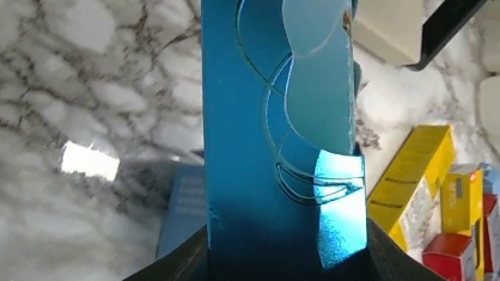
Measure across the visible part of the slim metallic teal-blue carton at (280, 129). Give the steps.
True size ≈ 3.6 cm
Endpoints: (205, 132), (353, 127)
Size in pixels = √((353 − 205)² + (132 − 127)²) = 148 px
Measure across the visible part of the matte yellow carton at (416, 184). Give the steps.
True size ≈ 4.8 cm
Endpoints: (385, 173), (437, 192)
Size in pixels = √((437 − 385)² + (192 − 173)²) = 55 px
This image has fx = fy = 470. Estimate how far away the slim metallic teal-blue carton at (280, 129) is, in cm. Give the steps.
Distance = focal length × true size / size in pixels = 470 × 3.6 / 148 = 11.4 cm
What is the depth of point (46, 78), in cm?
17.1
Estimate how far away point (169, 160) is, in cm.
21.8
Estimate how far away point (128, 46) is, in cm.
19.8
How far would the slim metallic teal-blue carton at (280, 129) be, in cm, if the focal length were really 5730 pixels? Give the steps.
Distance = focal length × true size / size in pixels = 5730 × 3.6 / 148 = 139.4 cm
